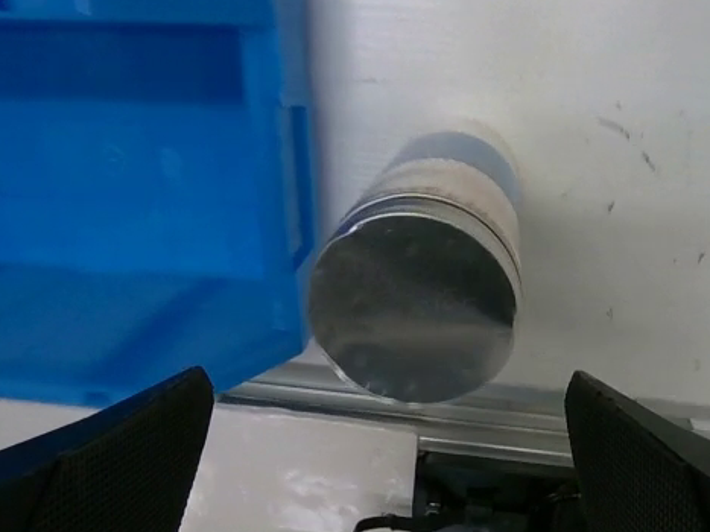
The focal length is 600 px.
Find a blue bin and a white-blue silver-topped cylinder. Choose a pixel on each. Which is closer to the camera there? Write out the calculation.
Blue bin: pixel (119, 186), depth ≈ 31.1 cm
White-blue silver-topped cylinder: pixel (414, 304), depth ≈ 15.2 cm
Compare the depths: 15.2 < 31.1
Answer: white-blue silver-topped cylinder
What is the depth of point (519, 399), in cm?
33.8
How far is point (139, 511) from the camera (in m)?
0.111
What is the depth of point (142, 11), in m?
0.180
